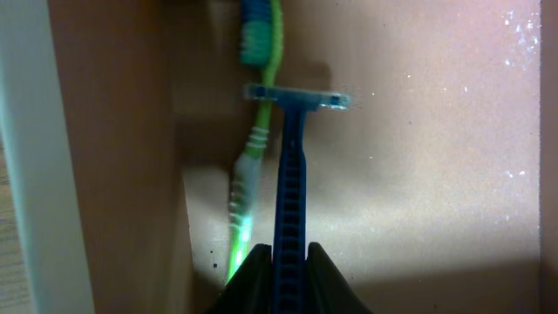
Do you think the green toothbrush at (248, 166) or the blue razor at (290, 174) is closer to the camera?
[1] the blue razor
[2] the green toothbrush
1
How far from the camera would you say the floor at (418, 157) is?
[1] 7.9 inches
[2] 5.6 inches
2
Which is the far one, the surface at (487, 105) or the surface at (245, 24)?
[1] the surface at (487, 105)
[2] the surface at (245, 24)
1
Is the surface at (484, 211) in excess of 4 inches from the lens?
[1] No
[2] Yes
2
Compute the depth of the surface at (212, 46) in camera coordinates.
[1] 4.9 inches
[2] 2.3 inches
1
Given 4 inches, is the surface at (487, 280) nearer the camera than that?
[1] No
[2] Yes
1
